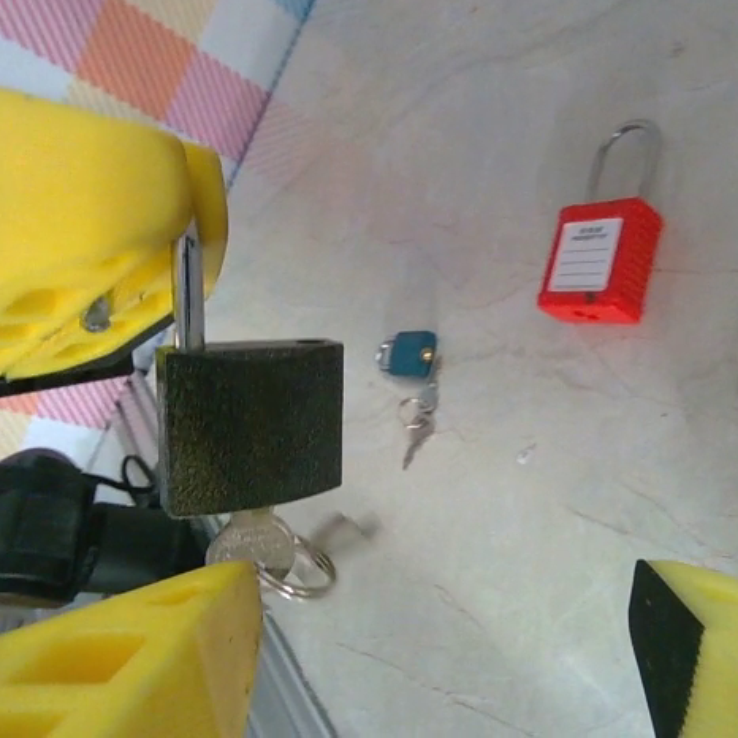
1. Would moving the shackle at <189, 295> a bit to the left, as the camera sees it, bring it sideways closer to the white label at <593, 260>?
No.
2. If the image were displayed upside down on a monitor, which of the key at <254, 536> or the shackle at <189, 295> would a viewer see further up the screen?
The key.
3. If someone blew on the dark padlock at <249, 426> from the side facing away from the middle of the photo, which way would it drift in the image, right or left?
Right.
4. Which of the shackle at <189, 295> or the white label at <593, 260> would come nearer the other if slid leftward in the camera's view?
The white label.
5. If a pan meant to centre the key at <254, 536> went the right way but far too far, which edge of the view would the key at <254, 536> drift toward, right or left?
Right.
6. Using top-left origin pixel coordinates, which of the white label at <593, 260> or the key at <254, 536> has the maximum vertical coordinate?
The key.
